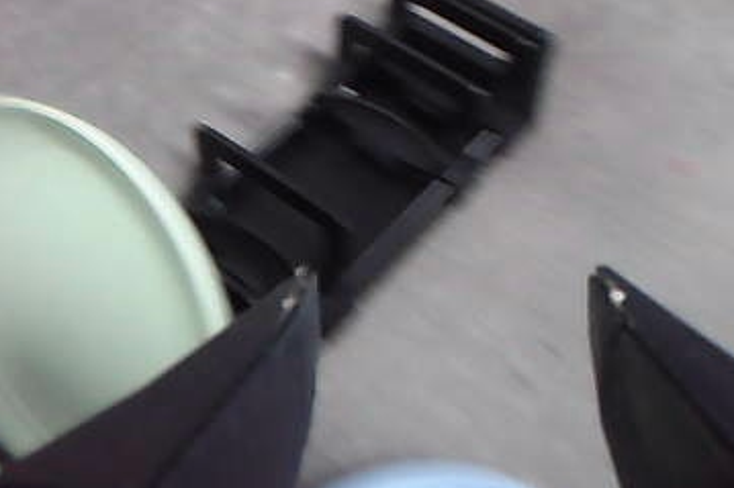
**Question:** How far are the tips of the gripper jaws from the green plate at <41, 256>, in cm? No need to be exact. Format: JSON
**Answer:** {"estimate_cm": 33}

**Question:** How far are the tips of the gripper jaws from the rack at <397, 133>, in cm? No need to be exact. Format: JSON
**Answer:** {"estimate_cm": 43}

